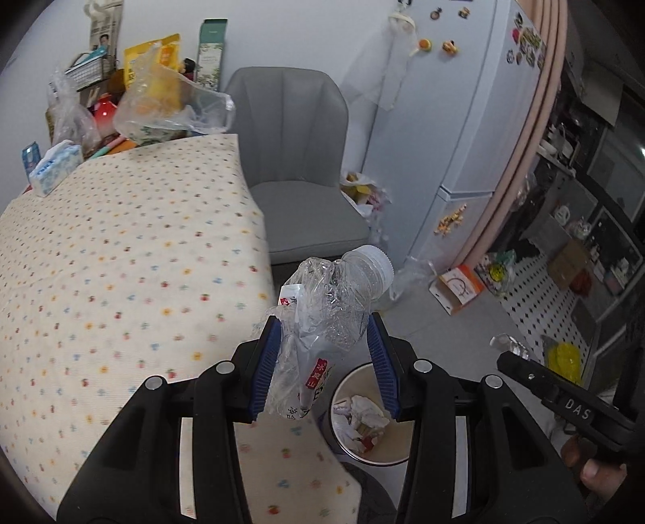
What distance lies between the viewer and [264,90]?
730mm

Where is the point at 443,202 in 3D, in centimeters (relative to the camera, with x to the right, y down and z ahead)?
(46.3, -21.5, 85.0)

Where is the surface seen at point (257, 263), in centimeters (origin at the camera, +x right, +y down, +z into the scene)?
(-6.4, 0.4, 24.1)

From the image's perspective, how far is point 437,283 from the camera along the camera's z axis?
3.965 feet

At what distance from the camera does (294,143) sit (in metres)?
0.870

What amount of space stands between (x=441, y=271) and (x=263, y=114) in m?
1.171

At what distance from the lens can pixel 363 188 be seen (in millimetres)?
1140

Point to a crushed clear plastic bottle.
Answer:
(334, 306)

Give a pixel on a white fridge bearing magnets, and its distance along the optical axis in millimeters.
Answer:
[455,133], 705 millimeters

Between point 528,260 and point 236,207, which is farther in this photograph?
point 528,260

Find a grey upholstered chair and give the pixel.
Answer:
(298, 161)

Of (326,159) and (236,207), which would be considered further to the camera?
(326,159)

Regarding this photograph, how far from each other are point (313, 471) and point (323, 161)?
946 millimetres

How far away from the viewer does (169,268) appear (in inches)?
8.22

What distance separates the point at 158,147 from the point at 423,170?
90.6 cm

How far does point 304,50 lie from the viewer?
0.723 m

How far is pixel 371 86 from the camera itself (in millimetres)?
892

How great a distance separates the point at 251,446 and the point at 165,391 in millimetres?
101

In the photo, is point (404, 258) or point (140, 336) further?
point (404, 258)

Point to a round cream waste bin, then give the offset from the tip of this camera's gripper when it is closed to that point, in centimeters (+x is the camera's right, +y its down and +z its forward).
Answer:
(365,415), offset (12.5, 42.1, 48.0)

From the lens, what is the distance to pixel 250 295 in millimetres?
207
